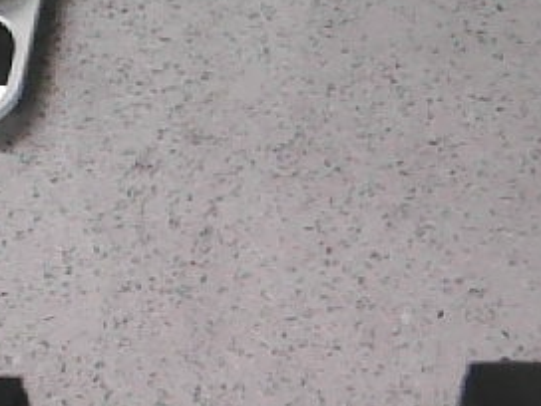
Prompt: Find the distance between pixel column 422, row 72 and the camera.
Response: 37.9 cm.

Prompt: Pixel column 370, row 146 is how far from the camera?
Response: 35.9 cm.

Prompt: How far back from the lens is pixel column 376, row 104?
Response: 36.9 cm.

Prompt: I need to know which of pixel column 414, row 303 and pixel column 506, row 36 is farther from the camera.
Response: Pixel column 506, row 36.

Prompt: At what distance from the camera does pixel column 530, row 108 appear?
Response: 37.2 cm.

Prompt: Tell me the distance between the camera and pixel column 392, row 146.
Response: 35.9 cm.

